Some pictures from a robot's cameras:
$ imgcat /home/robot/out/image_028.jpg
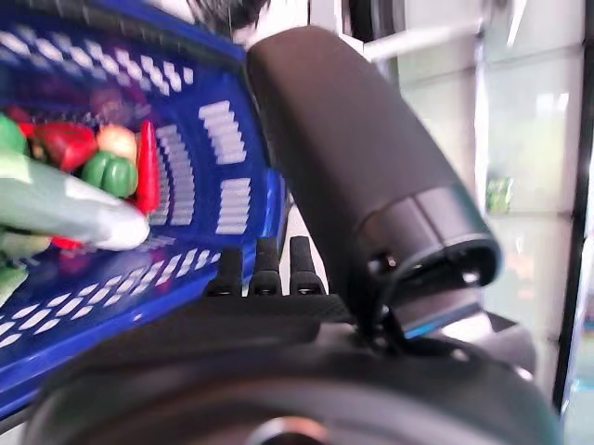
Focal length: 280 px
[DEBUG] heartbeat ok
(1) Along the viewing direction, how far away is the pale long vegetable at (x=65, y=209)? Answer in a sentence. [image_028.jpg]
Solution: Seen from the camera, the pale long vegetable at (x=65, y=209) lies at a depth of 32.5 cm.
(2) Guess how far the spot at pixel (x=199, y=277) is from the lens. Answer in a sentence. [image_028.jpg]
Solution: The depth at the spot at pixel (x=199, y=277) is 32.4 cm.
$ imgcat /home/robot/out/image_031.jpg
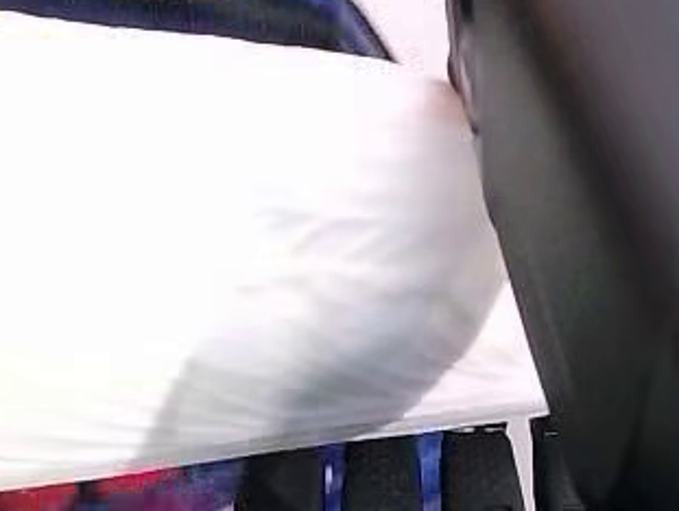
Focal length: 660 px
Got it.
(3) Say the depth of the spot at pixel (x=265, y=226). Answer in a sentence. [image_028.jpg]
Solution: The photo places the spot at pixel (x=265, y=226) at a depth of 40.8 cm.
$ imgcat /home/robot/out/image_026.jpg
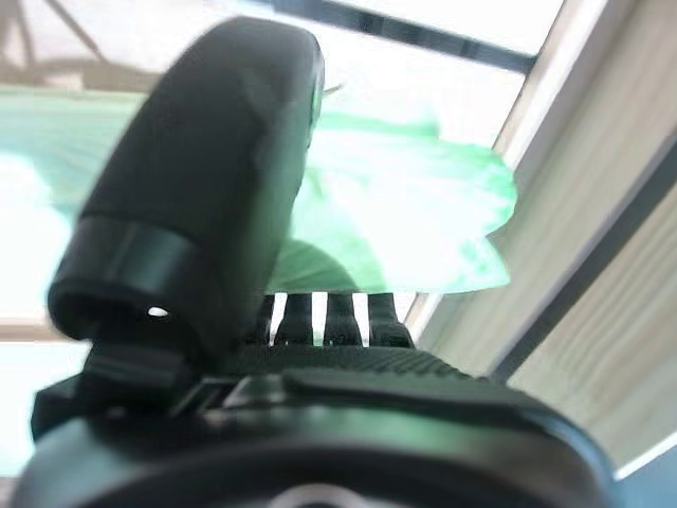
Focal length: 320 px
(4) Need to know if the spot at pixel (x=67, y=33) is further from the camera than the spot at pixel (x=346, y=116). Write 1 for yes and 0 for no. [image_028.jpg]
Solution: 1
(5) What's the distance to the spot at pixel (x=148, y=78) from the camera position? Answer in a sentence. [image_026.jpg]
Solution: The photo places the spot at pixel (x=148, y=78) at a depth of 13.8 cm.
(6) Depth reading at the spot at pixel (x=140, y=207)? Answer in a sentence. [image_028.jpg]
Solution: The distance from the camera to the spot at pixel (x=140, y=207) is 47.4 cm.
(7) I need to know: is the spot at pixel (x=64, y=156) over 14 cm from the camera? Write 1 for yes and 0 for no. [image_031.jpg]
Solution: 0
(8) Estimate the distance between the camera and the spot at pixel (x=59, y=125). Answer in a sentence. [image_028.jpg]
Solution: The camera's distance to the spot at pixel (x=59, y=125) comes out to 39.0 cm.
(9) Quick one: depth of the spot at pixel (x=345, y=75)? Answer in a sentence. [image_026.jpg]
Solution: The spot at pixel (x=345, y=75) sits 15.0 cm from the camera.
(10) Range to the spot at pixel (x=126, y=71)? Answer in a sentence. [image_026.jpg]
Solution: Relative to the camera, the spot at pixel (x=126, y=71) sits at a depth of 13.6 cm.
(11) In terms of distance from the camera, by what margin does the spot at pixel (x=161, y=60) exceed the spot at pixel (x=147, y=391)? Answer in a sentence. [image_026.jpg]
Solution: The difference in camera distance, the spot at pixel (x=161, y=60) minus the spot at pixel (x=147, y=391), is 8.7 cm.
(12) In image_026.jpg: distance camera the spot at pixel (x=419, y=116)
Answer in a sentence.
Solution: Judging by eye, the spot at pixel (x=419, y=116) is 16.1 cm from the camera.
